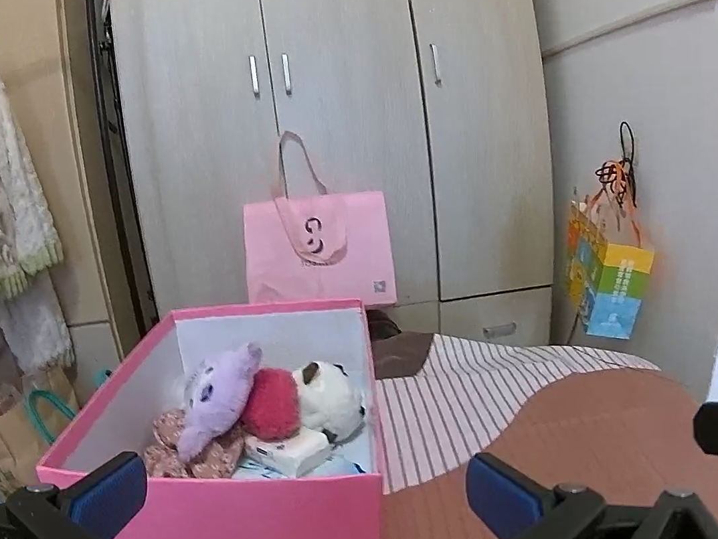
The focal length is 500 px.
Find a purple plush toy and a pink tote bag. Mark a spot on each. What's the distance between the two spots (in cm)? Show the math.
Purple plush toy: at (219, 388), depth ≈ 37.9 cm
Pink tote bag: at (323, 246), depth ≈ 106.1 cm
Gap across the image ≈ 26.2 cm
Depth gap = 106.1 - 37.9 = 68.2 cm
Straight-line distance = √(gap across the image² + depth gap²) = √(26.2² + 68.2²) = 73.1 cm
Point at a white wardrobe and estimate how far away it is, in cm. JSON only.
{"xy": [390, 46], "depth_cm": 101.2}
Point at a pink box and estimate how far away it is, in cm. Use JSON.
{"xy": [227, 533], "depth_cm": 26.1}
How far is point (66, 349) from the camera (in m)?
1.30
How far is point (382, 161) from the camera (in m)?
1.11
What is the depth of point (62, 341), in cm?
128.5
